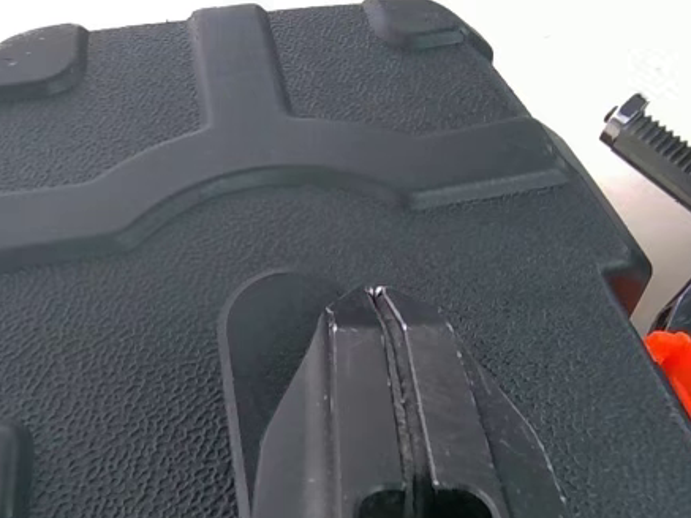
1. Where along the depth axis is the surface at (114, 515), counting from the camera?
9.3 cm
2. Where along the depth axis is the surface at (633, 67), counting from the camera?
25.3 cm
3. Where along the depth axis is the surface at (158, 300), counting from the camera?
11.3 cm
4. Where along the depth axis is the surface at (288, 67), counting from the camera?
16.1 cm
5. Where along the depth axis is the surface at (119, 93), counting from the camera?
15.2 cm
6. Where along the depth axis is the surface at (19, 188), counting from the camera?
13.1 cm
